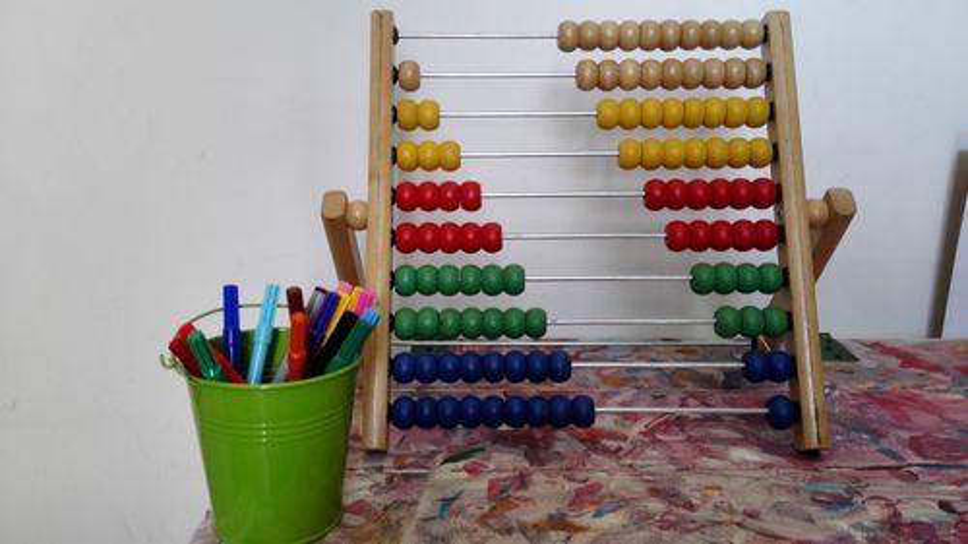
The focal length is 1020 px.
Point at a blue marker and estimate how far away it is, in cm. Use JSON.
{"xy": [264, 333], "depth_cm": 57.5}
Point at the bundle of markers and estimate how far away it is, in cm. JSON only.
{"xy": [306, 337], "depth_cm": 57.7}
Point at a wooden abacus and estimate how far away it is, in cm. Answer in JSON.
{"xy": [670, 74], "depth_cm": 72.8}
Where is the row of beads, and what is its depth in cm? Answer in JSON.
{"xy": [492, 411], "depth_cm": 68.5}
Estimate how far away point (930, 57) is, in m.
0.886
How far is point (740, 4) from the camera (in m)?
0.879
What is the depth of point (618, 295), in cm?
91.7
